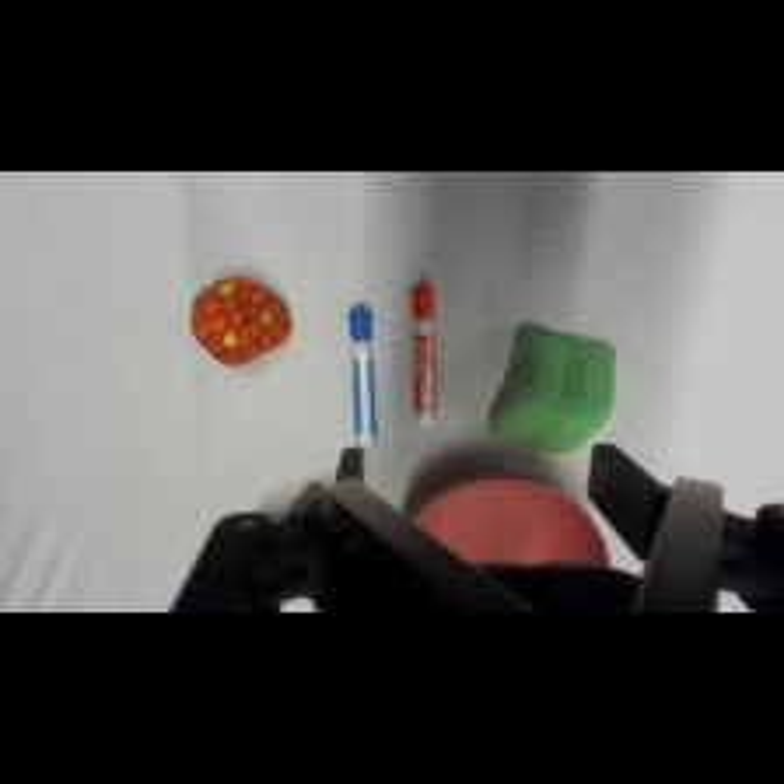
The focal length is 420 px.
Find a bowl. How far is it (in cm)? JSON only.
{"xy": [509, 526], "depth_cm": 39.8}
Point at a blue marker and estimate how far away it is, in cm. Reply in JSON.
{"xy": [362, 372], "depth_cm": 36.2}
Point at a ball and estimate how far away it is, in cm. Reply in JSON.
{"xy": [239, 320], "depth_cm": 31.9}
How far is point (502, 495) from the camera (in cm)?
38.9
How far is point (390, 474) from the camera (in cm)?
39.7
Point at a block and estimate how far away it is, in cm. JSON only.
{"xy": [554, 386], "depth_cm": 32.6}
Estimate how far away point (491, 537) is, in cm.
40.2
